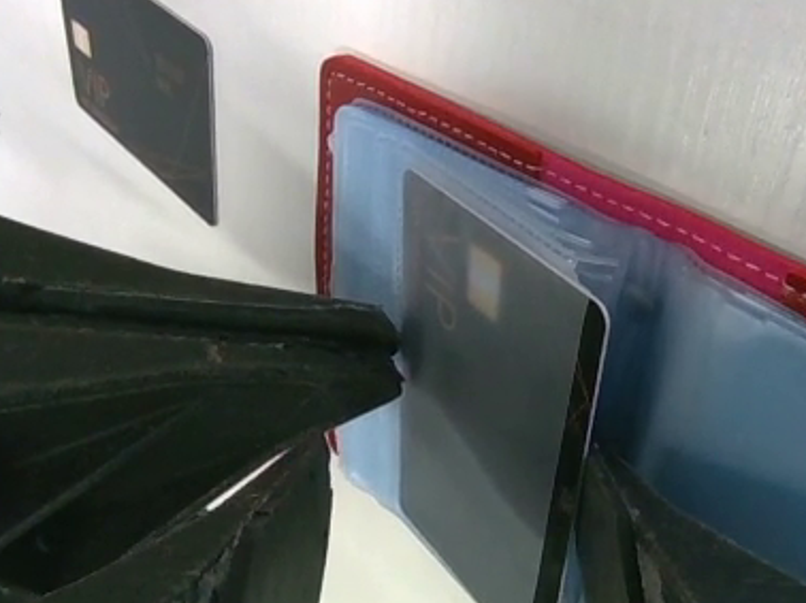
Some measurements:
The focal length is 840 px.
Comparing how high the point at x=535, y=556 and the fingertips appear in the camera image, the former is lower.
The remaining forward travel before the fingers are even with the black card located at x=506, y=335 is 1cm.
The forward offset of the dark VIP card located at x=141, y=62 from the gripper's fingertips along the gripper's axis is 13cm.
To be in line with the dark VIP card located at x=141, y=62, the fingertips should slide 9cm to the left.
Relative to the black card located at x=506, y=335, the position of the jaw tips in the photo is lower.
